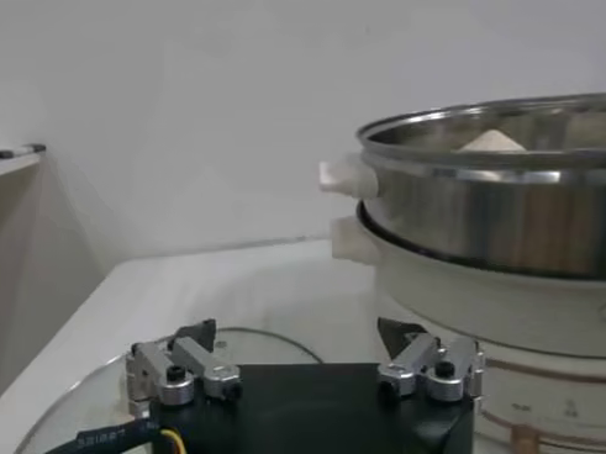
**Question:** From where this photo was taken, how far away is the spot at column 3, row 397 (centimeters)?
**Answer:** 40.1 centimeters

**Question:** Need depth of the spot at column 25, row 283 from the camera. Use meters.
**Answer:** 0.727 meters

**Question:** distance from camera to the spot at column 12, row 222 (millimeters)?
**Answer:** 690 millimeters

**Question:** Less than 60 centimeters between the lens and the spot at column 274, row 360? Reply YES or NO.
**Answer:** YES

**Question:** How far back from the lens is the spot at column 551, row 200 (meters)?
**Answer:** 0.226 meters

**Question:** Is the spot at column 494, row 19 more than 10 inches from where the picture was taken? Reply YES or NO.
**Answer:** YES

